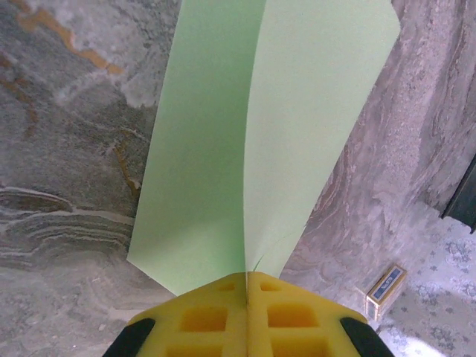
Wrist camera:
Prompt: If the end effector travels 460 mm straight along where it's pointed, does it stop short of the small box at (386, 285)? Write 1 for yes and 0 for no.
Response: 0

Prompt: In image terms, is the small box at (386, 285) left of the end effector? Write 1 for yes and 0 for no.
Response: 0

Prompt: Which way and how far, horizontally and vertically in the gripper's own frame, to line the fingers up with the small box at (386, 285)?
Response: 180 mm right, 209 mm down

